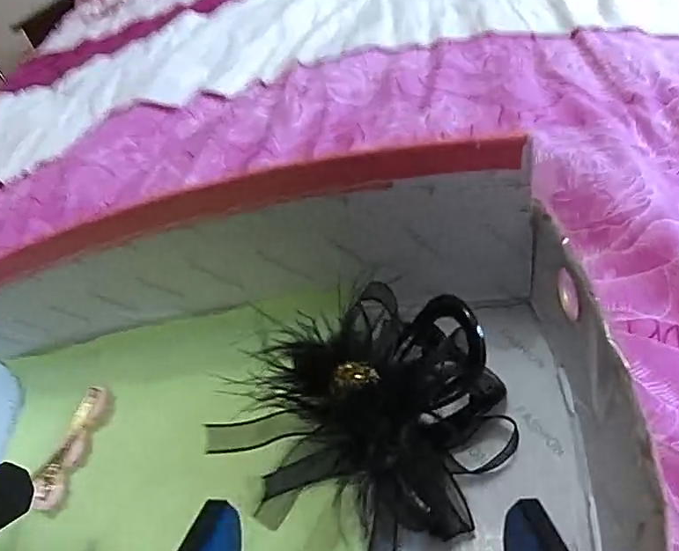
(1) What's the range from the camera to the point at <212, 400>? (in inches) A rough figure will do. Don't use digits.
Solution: Eight inches.
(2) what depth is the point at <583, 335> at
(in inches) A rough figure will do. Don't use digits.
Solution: Six inches.
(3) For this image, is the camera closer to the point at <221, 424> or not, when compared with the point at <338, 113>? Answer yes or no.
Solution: Yes.
